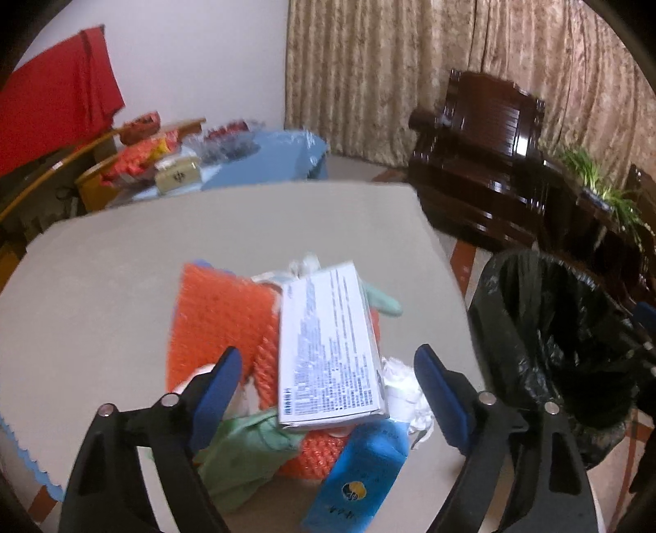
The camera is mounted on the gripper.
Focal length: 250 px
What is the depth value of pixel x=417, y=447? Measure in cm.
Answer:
about 16.6 centimetres
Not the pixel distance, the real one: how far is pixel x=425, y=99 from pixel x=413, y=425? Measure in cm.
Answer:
about 212.4 centimetres
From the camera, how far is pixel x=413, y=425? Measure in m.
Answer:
about 0.164 metres
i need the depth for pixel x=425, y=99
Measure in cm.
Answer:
about 148.3 centimetres
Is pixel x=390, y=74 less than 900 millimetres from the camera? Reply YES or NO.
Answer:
NO
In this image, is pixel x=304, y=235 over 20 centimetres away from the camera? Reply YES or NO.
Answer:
YES
